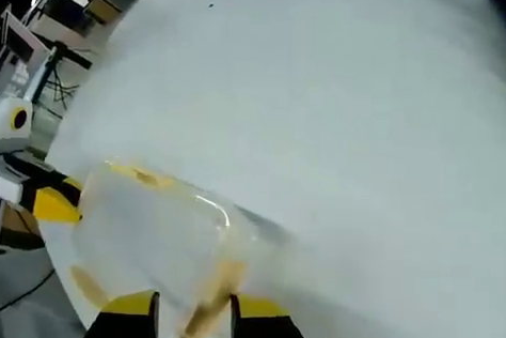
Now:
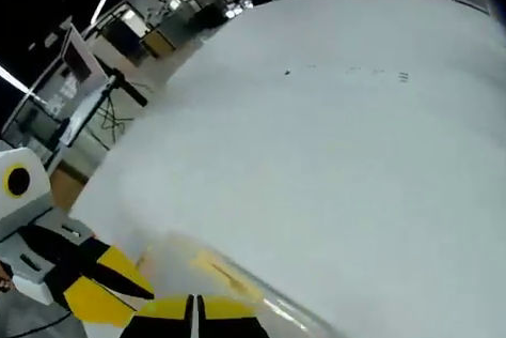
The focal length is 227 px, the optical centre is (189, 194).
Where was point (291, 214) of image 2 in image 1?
[217, 121]
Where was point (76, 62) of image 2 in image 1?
[18, 44]
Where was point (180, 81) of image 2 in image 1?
[119, 37]
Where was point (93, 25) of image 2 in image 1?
[34, 6]
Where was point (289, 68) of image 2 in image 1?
[214, 1]
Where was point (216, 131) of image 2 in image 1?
[149, 70]
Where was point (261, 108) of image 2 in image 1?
[187, 41]
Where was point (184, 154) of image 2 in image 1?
[124, 98]
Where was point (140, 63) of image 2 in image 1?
[87, 33]
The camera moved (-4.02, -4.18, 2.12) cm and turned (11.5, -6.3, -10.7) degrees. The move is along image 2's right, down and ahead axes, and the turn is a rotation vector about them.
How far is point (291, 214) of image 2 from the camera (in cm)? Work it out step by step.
Match in image 1: (217, 121)
Lens distortion: too large to triangulate
Estimated depth ≈ 21.7 cm
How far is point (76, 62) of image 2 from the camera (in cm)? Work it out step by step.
Match in image 1: (18, 44)
Lens distortion: too large to triangulate
Estimated depth ≈ 68.7 cm
